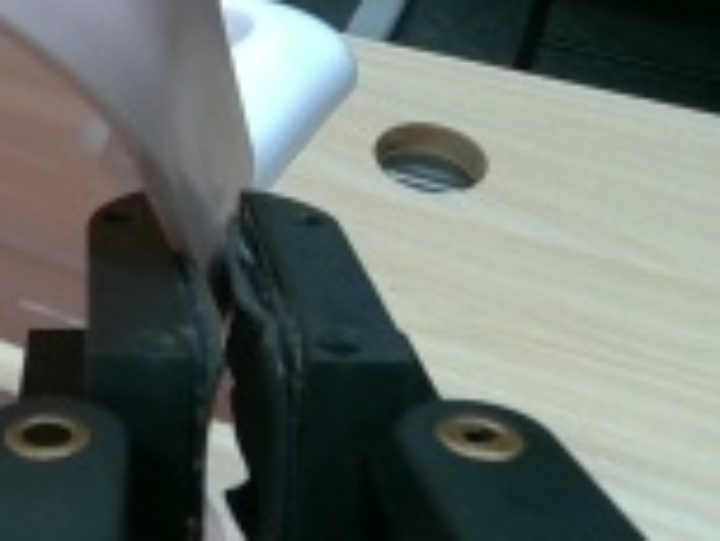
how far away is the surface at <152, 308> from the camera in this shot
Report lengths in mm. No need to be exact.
About 83 mm.
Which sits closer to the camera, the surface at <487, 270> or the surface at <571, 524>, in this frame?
The surface at <571, 524>.
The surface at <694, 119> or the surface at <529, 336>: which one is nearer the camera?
The surface at <529, 336>.
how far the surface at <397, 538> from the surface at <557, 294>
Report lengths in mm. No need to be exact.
About 359 mm.
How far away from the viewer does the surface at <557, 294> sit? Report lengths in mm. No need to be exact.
About 427 mm.
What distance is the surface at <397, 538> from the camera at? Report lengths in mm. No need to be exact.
About 76 mm.
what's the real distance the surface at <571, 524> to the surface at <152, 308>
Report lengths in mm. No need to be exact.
About 35 mm.
